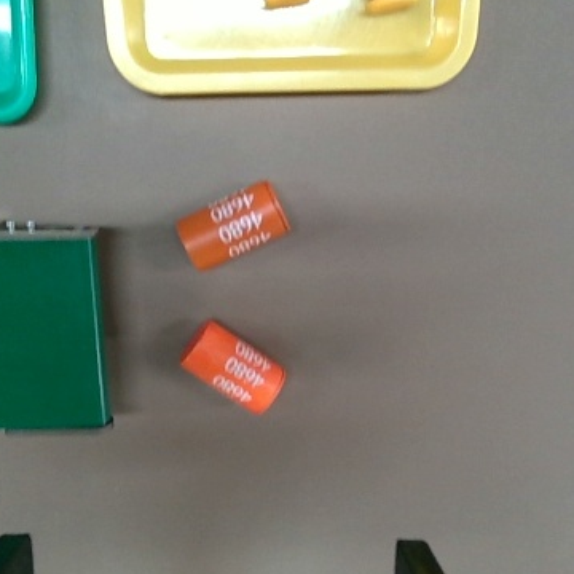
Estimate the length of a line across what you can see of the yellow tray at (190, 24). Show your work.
True span ≈ 26.4 cm
Opposite edges: (106, 19), (477, 19)
Span in the image = 477 - 106 = 371 px
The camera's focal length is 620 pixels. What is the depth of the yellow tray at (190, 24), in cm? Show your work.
Depth = focal length * true span / span in the image = 620 * 26.4 / 371 = 44.1 cm
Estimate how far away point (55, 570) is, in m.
0.613
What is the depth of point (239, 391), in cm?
51.3
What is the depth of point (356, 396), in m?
0.565
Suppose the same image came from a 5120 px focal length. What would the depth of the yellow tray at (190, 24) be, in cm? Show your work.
Depth = focal length * true span / span in the image = 5120 * 26.4 / 371 = 364.3 cm
